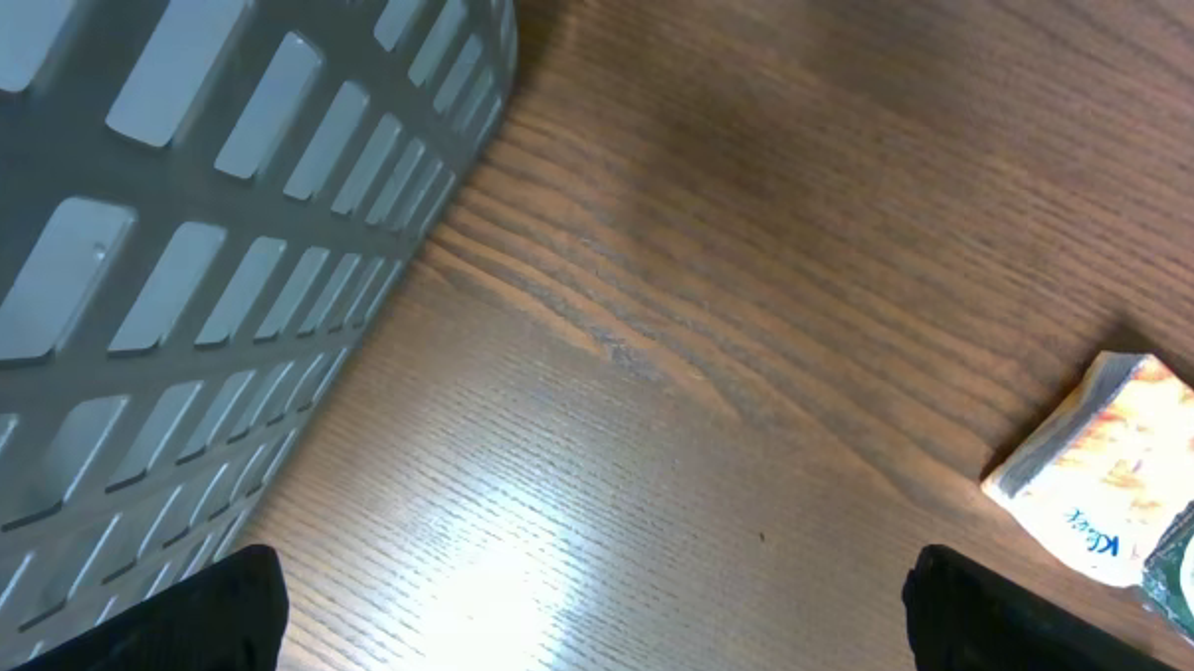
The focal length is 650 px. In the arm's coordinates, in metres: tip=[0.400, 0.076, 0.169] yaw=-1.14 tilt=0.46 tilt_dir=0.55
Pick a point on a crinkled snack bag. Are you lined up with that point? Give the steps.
Crinkled snack bag: at (1113, 466)
Going straight down, the gripper lands at: (611, 436)
Error right in the image ≈ 0.185 m
Error up in the image ≈ -0.005 m
Image right, in the arm's axes = (cos(yaw), sin(yaw)) = (cos(-1.14), sin(-1.14)) = (0.418, -0.909)
Image up, in the arm's axes = (-sin(yaw), cos(yaw)) = (0.909, 0.418)
Move = error right * image right + error up * image up = 0.185 * (0.418, -0.909) + (-0.005) * (0.909, 0.418) = (0.073, -0.170) m
Goal = tip + move = (0.400, 0.076) + (0.073, -0.170) = (0.473, -0.094) m
Length of the move = sqrt(0.073^2 + (-0.170)^2) = 0.185 m
Lined up (within 0.02 m)? 0.185 >= 0.02, so no
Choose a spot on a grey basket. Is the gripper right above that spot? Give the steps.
Grey basket: at (216, 147)
Going straight down, the gripper lands at: (611, 436)
Error right in the image ≈ -0.068 m
Error up in the image ≈ 0.071 m
Image right, in the arm's axes = (cos(yaw), sin(yaw)) = (cos(-1.14), sin(-1.14)) = (0.418, -0.909)
Image up, in the arm's axes = (-sin(yaw), cos(yaw)) = (0.909, 0.418)
Move = error right * image right + error up * image up = -0.068 * (0.418, -0.909) + 0.071 * (0.909, 0.418) = (0.036, 0.091) m
Goal = tip + move = (0.400, 0.076) + (0.036, 0.091) = (0.436, 0.167) m
Length of the move = sqrt(0.036^2 + 0.091^2) = 0.098 m
Lined up (within 0.02 m)? 0.098 >= 0.02, so no
